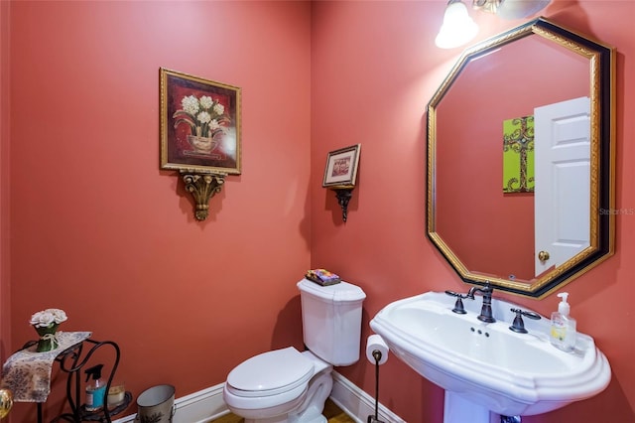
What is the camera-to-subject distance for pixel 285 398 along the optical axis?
1322 millimetres

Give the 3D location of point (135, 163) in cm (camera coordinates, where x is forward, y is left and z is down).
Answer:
(148, 96, -25)

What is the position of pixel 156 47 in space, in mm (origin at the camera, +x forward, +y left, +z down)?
(1523, 873, -889)

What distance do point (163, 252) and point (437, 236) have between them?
1439 millimetres

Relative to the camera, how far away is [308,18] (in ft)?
6.80

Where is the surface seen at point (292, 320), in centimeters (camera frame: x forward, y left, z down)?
(203, 18, 79)

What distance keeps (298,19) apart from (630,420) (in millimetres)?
2554

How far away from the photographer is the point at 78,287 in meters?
1.37

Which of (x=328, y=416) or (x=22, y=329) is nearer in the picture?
(x=22, y=329)

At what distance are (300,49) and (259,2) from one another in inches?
14.7

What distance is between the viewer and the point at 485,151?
3.81 feet

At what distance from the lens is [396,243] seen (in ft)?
4.85

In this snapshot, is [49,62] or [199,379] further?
[199,379]

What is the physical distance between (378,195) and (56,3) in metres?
1.79

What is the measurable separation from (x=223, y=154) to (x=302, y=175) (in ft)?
1.91

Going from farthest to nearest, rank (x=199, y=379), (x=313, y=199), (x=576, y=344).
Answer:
(x=313, y=199) → (x=199, y=379) → (x=576, y=344)

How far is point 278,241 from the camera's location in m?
1.96

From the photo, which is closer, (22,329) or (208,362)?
(22,329)

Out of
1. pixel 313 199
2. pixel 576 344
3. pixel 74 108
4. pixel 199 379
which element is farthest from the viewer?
pixel 313 199

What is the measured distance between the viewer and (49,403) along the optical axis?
4.27 feet

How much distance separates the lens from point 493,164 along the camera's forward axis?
1.14 meters

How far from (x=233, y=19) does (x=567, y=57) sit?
1.73m

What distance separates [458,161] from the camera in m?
1.24
